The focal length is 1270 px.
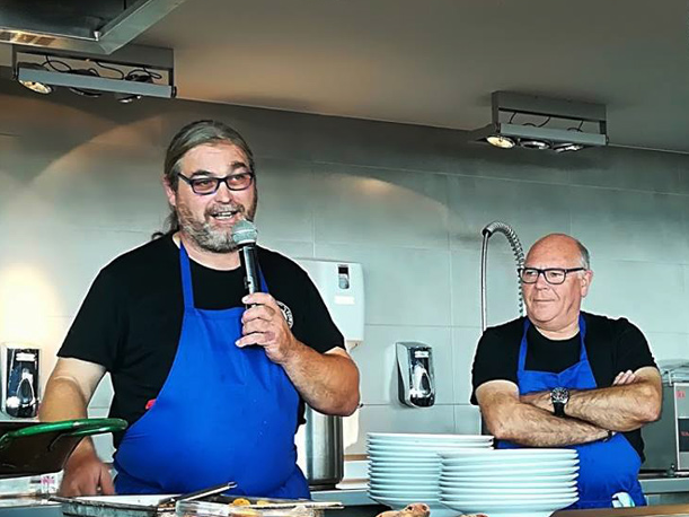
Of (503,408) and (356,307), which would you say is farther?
(356,307)

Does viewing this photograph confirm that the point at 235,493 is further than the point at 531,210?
No

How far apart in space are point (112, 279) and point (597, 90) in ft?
10.3

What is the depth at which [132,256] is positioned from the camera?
2677mm

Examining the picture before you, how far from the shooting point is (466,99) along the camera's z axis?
5368 mm

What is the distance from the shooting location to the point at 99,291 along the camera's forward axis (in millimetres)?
2626

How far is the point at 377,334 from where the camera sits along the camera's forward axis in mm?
5524

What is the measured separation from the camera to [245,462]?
2454 mm

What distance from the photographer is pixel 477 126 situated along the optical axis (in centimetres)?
584

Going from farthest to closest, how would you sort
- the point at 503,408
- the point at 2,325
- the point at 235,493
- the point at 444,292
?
1. the point at 444,292
2. the point at 2,325
3. the point at 503,408
4. the point at 235,493

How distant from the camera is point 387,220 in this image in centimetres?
567

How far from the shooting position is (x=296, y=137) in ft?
18.1

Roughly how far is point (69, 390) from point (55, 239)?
2.52 meters

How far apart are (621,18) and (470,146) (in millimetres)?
1673

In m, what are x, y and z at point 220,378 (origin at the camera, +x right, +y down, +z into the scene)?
(-0.24, 0.24, 2.51)

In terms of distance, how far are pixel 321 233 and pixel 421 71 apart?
923mm

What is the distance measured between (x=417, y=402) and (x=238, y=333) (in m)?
2.99

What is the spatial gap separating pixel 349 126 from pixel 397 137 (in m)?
0.25

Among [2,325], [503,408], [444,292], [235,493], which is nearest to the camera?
[235,493]

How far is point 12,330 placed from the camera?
4826 mm

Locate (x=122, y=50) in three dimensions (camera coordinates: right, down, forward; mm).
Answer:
(-790, -740, 4535)

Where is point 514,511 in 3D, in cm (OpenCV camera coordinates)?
(23, 34, 172)

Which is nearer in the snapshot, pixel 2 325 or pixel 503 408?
pixel 503 408
